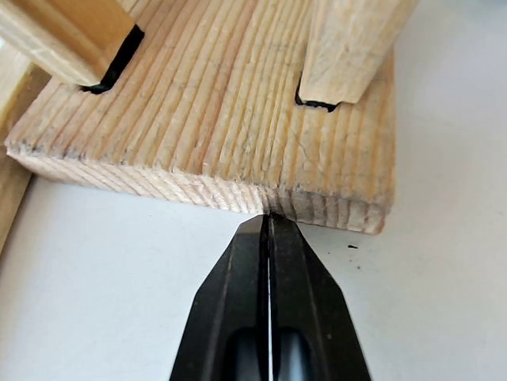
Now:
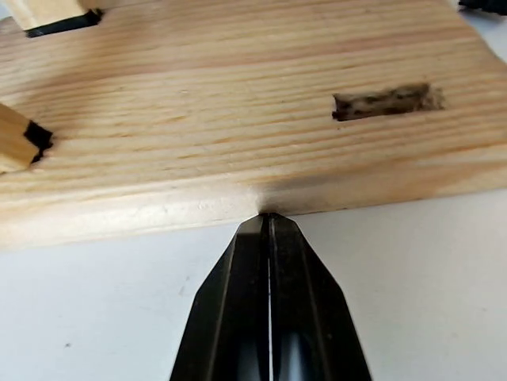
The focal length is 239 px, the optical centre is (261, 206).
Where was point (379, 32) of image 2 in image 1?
out of view
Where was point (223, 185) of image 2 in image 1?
moved
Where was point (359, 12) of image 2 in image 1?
out of view
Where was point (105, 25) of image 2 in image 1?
out of view
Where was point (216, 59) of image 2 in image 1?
out of view
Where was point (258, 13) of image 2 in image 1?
out of view
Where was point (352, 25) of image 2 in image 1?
out of view
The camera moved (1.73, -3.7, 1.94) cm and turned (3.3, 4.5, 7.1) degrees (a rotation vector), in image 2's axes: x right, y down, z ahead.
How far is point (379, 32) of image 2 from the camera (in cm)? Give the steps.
Match in image 1: out of view, so can't triangulate
Estimated depth ≈ 10.7 cm
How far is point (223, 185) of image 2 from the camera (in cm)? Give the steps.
Match in image 1: it moved, so can't triangulate
Estimated depth ≈ 8.4 cm
